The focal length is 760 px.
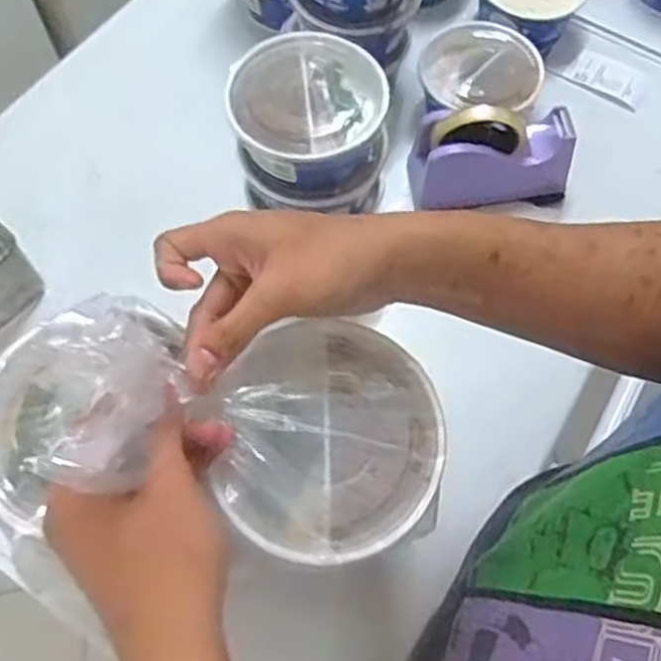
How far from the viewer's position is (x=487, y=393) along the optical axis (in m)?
0.670

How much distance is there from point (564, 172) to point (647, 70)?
0.232 metres

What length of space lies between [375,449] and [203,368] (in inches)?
4.07

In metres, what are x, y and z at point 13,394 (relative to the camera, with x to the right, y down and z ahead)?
(-0.172, 0.033, 0.438)

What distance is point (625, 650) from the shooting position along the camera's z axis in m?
0.260

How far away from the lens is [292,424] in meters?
0.419

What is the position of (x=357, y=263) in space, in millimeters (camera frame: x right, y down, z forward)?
(15, -36, 394)

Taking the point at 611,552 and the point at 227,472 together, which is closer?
the point at 611,552

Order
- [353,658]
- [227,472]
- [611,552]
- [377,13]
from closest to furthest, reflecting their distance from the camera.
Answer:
[611,552]
[227,472]
[353,658]
[377,13]

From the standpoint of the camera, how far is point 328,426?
42.1cm

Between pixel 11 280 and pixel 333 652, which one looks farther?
pixel 11 280

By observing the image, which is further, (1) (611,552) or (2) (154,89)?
(2) (154,89)

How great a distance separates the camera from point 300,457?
1.370ft

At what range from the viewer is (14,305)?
0.724 meters

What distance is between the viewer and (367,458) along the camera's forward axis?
0.423 metres

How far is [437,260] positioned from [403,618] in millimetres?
364

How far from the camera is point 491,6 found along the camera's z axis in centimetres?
82.5

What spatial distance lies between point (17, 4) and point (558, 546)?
145.4 cm

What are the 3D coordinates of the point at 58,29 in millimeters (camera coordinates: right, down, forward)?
(-536, -595, 1480)

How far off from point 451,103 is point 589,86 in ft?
0.674

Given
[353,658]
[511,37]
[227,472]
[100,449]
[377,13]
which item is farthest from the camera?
[511,37]

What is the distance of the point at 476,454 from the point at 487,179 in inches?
10.37

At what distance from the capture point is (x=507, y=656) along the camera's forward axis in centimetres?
33.4
